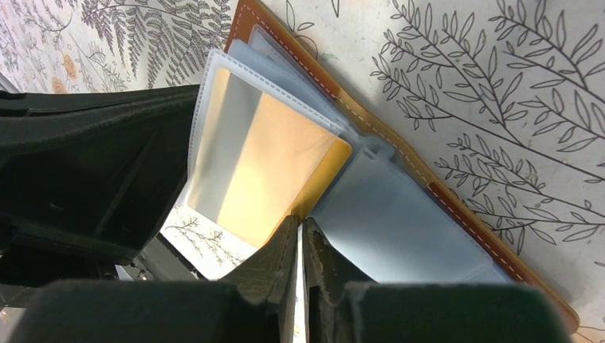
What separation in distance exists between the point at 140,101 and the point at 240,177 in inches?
1.99

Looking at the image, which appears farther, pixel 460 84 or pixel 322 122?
pixel 322 122

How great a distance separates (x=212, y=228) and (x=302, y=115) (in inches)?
5.30

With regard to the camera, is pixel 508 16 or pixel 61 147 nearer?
pixel 508 16

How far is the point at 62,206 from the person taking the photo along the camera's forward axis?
0.127m

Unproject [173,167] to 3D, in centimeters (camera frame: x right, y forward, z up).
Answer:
(-5.8, 15.4, 0.2)

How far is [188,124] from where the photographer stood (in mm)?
149

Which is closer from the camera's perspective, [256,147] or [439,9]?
[439,9]

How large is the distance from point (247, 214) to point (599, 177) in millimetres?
129

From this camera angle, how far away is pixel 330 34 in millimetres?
120

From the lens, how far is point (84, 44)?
0.811 feet

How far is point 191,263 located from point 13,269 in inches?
6.37

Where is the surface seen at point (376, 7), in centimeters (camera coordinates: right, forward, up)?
(2.3, 10.7, 5.0)

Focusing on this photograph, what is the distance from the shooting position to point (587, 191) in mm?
89

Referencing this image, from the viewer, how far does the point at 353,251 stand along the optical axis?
14.1 cm

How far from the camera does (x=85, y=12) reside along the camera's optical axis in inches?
8.99

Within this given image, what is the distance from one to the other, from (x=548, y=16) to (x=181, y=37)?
153mm

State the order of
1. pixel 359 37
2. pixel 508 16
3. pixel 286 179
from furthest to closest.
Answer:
pixel 286 179, pixel 359 37, pixel 508 16

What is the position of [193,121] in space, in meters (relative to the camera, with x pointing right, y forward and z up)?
(-0.047, 0.148, 0.021)

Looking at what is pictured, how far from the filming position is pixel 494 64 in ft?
0.303

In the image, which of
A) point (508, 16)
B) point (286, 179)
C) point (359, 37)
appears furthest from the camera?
point (286, 179)

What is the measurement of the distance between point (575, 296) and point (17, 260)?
18.4cm

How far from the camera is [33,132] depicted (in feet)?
0.366
